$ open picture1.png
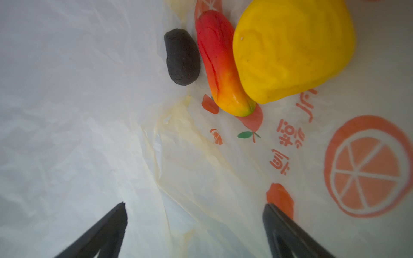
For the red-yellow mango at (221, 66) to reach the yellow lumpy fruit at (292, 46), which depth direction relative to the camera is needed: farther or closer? Closer
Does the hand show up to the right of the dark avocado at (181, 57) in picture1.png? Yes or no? Yes
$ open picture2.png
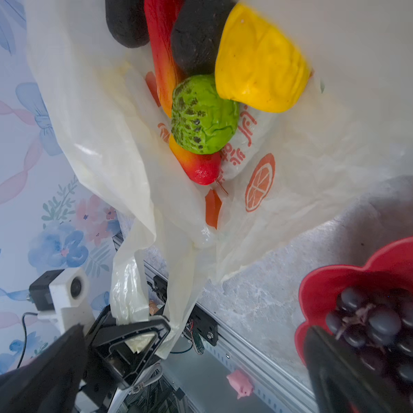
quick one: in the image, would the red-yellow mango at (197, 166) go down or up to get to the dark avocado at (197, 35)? Up
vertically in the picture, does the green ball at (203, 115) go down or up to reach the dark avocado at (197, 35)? Up
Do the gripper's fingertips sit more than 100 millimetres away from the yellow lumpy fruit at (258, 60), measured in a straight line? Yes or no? Yes
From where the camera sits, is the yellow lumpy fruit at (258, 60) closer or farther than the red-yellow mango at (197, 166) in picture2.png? Closer
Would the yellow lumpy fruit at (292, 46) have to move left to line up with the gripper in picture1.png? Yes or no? Yes
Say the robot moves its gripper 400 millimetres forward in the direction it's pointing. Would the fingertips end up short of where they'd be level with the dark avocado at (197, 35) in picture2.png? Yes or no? No
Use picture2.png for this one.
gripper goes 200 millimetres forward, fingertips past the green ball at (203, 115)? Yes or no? Yes
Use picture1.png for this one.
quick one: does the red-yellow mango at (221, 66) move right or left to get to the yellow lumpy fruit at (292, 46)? Right
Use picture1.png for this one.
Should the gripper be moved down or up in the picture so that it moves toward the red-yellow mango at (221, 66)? Up
